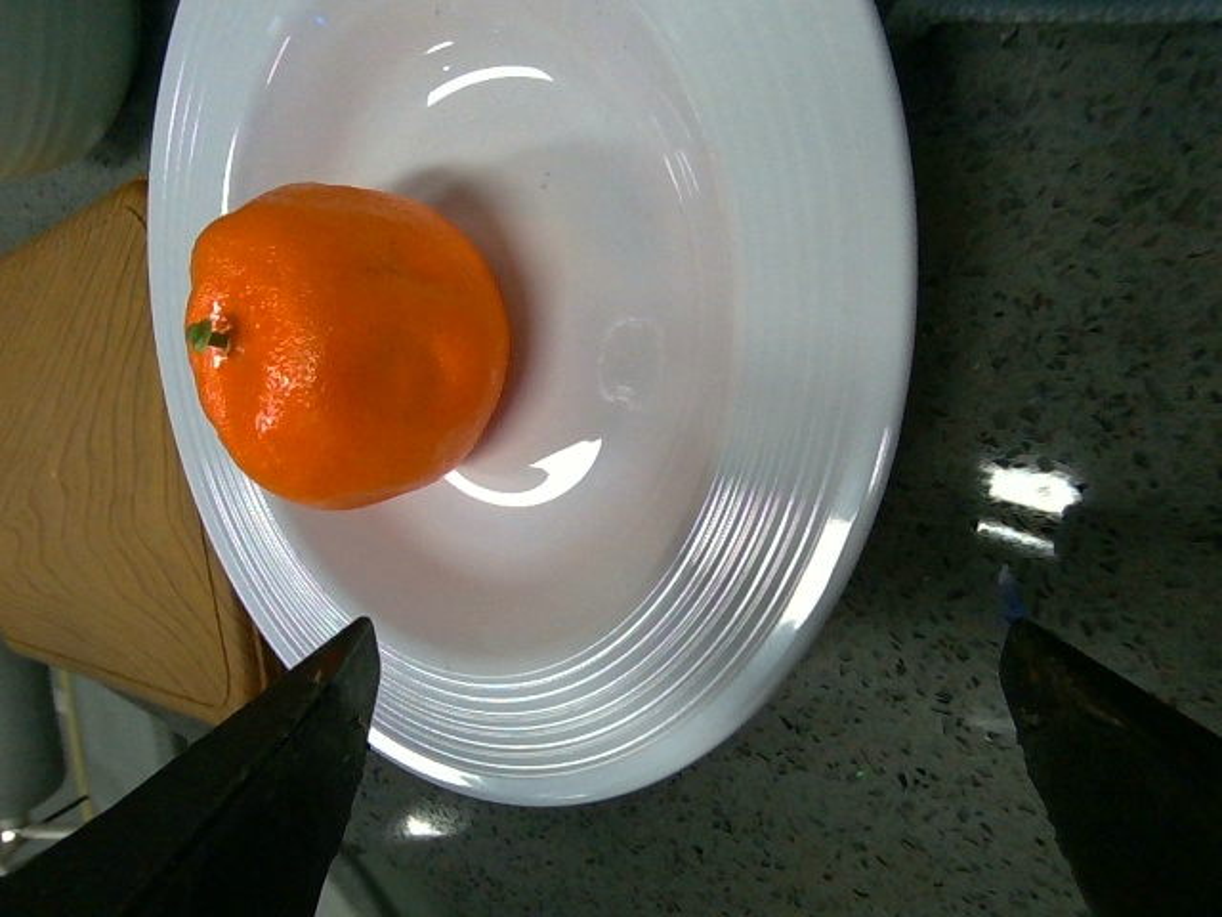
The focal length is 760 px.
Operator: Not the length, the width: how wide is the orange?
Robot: 69mm
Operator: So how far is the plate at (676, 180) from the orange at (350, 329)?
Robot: 70mm
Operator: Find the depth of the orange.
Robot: 147mm
